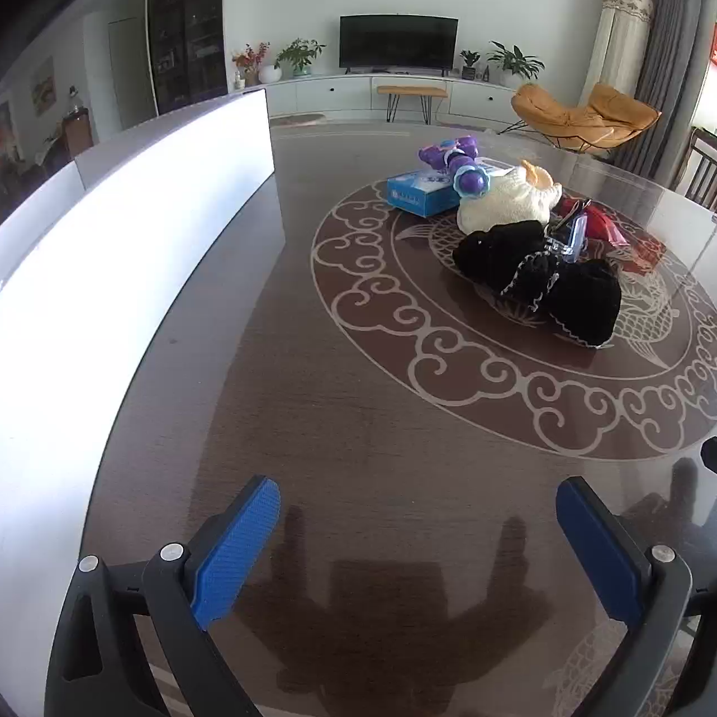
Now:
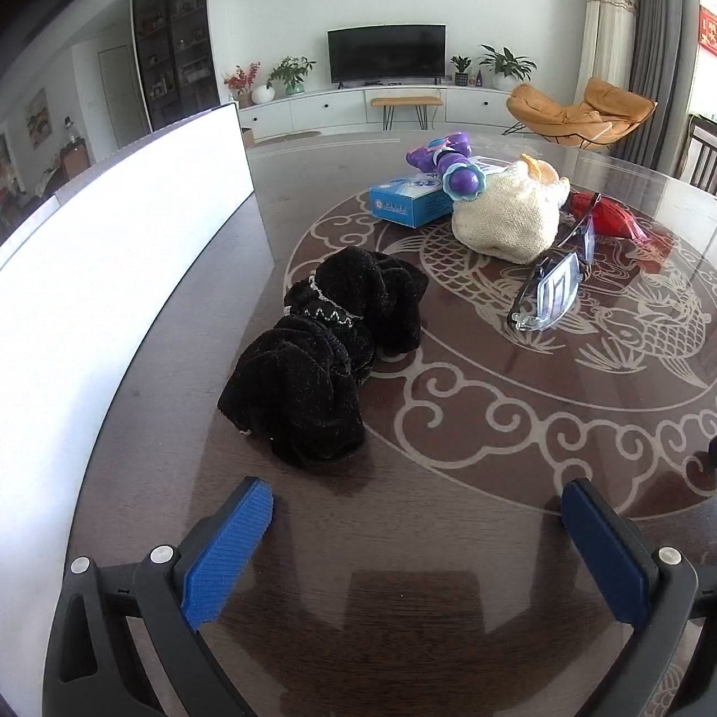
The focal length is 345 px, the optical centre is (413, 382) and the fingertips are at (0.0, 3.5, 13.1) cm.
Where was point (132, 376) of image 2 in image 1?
[164, 333]
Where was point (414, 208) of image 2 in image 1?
[427, 200]
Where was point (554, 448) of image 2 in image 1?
[534, 398]
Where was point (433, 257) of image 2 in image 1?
[440, 243]
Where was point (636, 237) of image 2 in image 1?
[614, 240]
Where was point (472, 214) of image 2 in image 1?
[476, 210]
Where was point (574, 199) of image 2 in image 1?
[565, 203]
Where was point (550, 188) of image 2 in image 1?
[544, 192]
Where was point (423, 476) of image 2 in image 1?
[430, 410]
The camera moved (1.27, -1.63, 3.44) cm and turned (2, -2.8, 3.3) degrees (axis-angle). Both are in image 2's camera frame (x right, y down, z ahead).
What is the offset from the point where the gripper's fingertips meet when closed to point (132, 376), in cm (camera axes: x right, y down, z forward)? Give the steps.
In image 1: (164, 333)
Lens distortion: too large to triangulate
Estimated depth ≈ 14.9 cm
Right of the camera ≈ -16.1 cm
Down from the camera ≈ -0.4 cm
Offset = (right, down, depth) − fingertips = (-16.1, -0.4, 14.9) − (0.0, 3.5, 13.1) = (-16.1, -3.9, 1.8) cm
Between the fingers? no
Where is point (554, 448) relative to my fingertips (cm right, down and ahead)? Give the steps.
In image 1: (534, 398)
Lens distortion: too large to triangulate
Estimated depth ≈ 12.7 cm
Right of the camera ≈ 5.6 cm
Down from the camera ≈ 2.6 cm
Offset = (right, down, depth) − fingertips = (5.6, 2.6, 12.7) − (0.0, 3.5, 13.1) = (5.6, -0.9, -0.4) cm
Between the fingers? no
